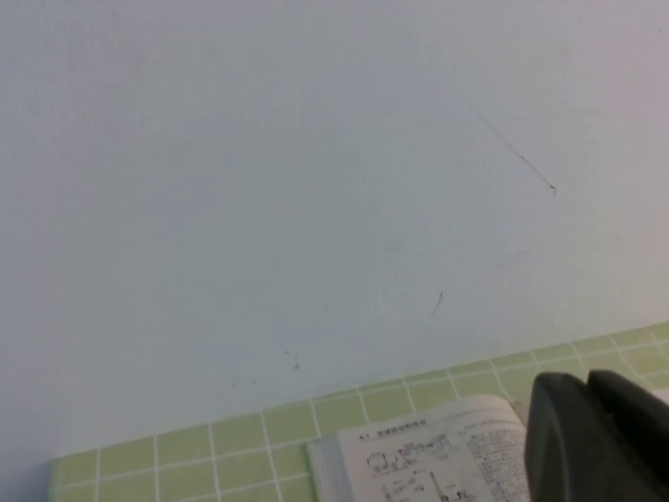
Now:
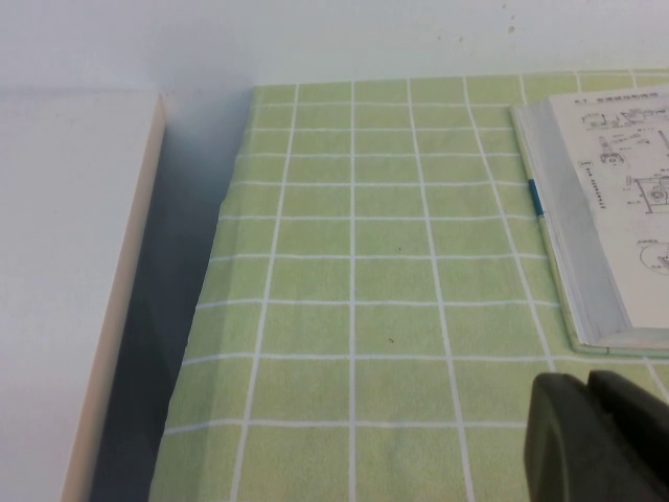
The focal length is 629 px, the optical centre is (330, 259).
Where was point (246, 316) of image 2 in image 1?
out of view
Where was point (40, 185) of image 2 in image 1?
out of view
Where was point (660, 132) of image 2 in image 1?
[431, 474]
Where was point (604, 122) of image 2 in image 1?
[385, 465]
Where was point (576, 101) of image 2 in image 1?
[360, 438]
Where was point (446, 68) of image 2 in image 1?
[244, 406]
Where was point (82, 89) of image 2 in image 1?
out of view
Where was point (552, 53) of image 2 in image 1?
[335, 378]
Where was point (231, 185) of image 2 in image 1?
out of view
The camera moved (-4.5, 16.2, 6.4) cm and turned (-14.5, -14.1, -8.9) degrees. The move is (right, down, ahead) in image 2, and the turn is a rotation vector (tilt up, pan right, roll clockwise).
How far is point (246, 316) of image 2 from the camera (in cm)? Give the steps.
Same point in image 1: out of view, so can't triangulate
Depth ≈ 36.9 cm
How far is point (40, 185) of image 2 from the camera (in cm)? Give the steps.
Same point in image 1: out of view, so can't triangulate
Depth ≈ 48.9 cm
